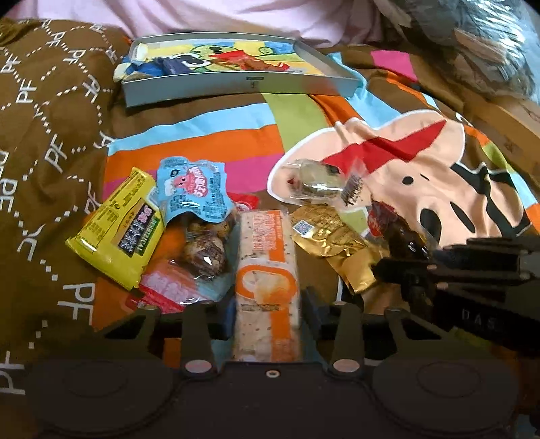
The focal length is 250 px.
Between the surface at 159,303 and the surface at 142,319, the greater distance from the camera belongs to the surface at 159,303.
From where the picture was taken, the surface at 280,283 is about 130 mm away.
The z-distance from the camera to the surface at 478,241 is 143 mm.
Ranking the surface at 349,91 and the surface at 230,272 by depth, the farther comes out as the surface at 349,91.
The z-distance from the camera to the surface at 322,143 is 293 mm.
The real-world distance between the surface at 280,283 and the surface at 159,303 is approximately 78 mm.
